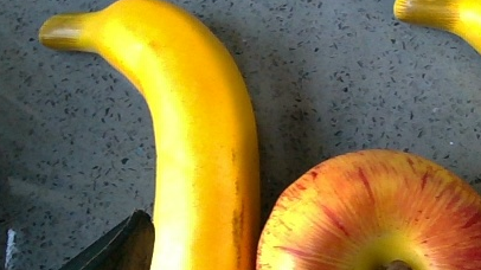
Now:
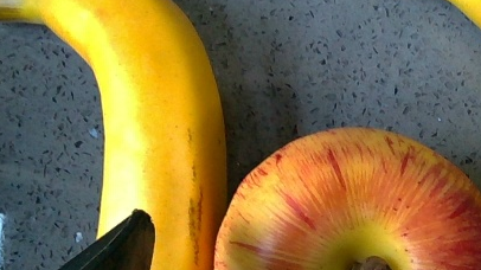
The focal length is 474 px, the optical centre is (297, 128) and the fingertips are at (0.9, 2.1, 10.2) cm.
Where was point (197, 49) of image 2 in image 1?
[237, 77]
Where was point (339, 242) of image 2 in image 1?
[368, 247]
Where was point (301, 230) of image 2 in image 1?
[337, 236]
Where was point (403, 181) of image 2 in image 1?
[423, 196]
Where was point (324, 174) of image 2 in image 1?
[356, 189]
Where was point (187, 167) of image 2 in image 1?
[231, 182]
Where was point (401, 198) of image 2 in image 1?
[421, 210]
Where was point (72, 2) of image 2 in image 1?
[127, 35]
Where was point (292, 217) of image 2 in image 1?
[329, 225]
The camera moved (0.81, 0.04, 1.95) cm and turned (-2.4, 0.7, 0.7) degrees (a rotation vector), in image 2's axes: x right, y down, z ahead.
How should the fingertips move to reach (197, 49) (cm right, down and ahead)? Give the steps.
In image 1: (237, 77)
Lens distortion: small
Without the rotation = (237, 77) rotated by (2.4, -0.7, -0.7) degrees = (230, 57)
Parallax in x = 230 - 197 = 33 px
Pixels from centre = 230 - 297 = -67 px
Depth = (focal length * move right - pixels from centre * move ahead) / parallax = (474 * 0.81 - (-67) * 1.95) / 33 = (383.94 - (-130.65)) / 33 = 514.59 / 33 = 15.6 cm
Right of the camera = (x - centre x) * depth / focal length = (197 - 297) * 15.6 / 474 = -3.3 cm
Down from the camera = (y - centre y) * depth / focal length = (49 - 128) * 15.6 / 474 = -2.6 cm
Offset = (right, down, depth) - fingertips = (-3.3, -2.6, 15.6) - (0.9, 2.1, 10.2) = (-4.2, -4.7, 5.4) cm
Between the fingers? no
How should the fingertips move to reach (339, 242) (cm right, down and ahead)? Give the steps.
In image 1: (368, 247)
Lens distortion: small
Without the rotation = (368, 247) rotated by (2.4, -0.7, -0.7) degrees = (363, 225)
Parallax in x = 363 - 339 = 24 px
Pixels from centre = 363 - 297 = 66 px
Depth = (focal length * move right - pixels from centre * move ahead) / parallax = (474 * 0.81 - 66 * 1.95) / 24 = (383.94 - 128.7) / 24 = 255.24 / 24 = 10.6 cm
Right of the camera = (x - centre x) * depth / focal length = (339 - 297) * 10.6 / 474 = 0.9 cm
Down from the camera = (y - centre y) * depth / focal length = (242 - 128) * 10.6 / 474 = 2.5 cm
Offset = (right, down, depth) - fingertips = (0.9, 2.5, 10.6) - (0.9, 2.1, 10.2) = (0.0, 0.4, 0.4) cm
Between the fingers? yes
